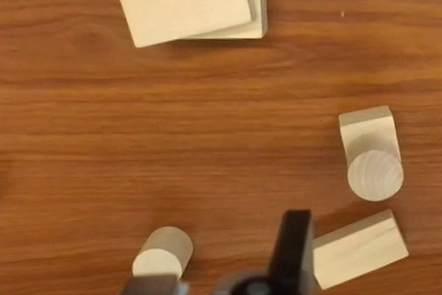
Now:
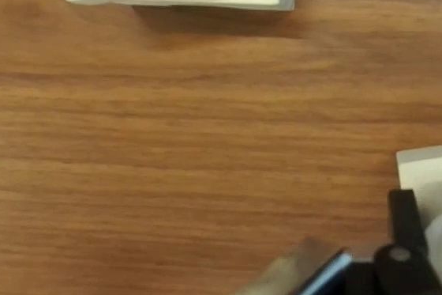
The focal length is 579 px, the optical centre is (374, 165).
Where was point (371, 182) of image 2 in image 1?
[324, 134]
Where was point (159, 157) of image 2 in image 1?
[186, 127]
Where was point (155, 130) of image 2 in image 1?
[182, 110]
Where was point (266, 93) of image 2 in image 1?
[253, 83]
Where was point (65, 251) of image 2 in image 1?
[130, 190]
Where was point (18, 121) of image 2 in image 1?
[90, 109]
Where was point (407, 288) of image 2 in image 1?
on the gripper
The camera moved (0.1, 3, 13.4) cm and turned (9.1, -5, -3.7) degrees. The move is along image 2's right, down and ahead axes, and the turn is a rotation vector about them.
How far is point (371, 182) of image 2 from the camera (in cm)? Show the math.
In image 1: (324, 134)
Lens distortion: small
With the camera's turn undone = (324, 134) rotated by (-9.1, 5, 3.7) degrees = (374, 225)
Disparity in y = 225 - 182 = 43 px
Pixels from centre = 225 - 165 = 60 px
Depth = (focal length * move down - pixels from centre * move ahead) / disparity = (579 * 3 - 60 * 13.4) / 43 = (1737 - 804) / 43 = 933 / 43 = 21.7 cm
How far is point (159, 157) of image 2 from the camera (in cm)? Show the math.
In image 1: (186, 127)
Lens distortion: small
With the camera's turn undone = (186, 127) rotated by (-9.1, 5, 3.7) degrees = (240, 209)
Disparity in x = 240 - 159 = 81 px
Pixels from centre = 240 - 374 = -134 px
Depth = (focal length * move right - pixels from centre * move ahead) / disparity = (579 * 0.1 - (-134) * 13.4) / 81 = (57.9 - (-1795.6)) / 81 = 1853.5 / 81 = 22.9 cm
